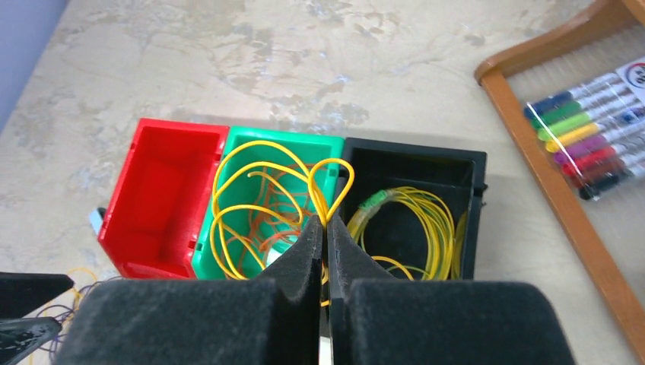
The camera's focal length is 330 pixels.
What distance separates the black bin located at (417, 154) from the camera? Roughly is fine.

Looks like 28 cm.

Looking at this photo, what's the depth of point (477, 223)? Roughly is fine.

Somewhere near 26 cm.

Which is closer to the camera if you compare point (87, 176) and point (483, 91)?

That's point (483, 91).

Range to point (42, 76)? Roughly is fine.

Point (42, 76) sits about 56 cm away.

